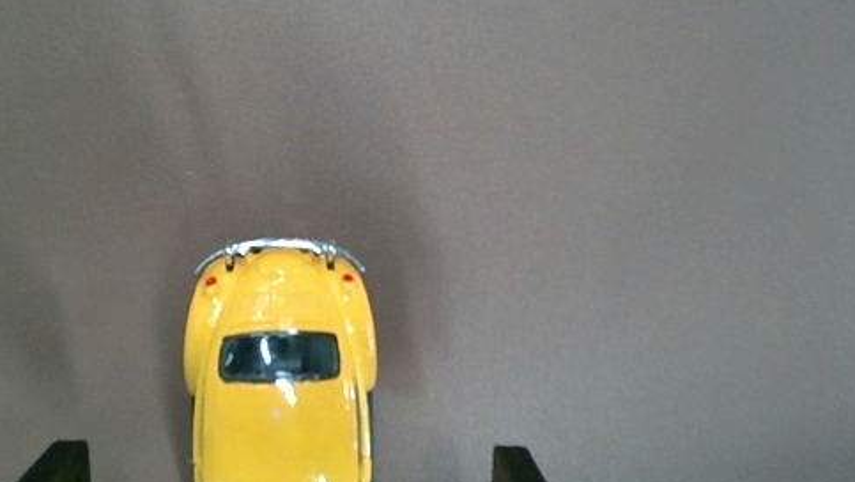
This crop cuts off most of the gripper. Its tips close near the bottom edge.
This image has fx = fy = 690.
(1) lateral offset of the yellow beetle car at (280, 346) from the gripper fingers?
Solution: 0.002 m left.
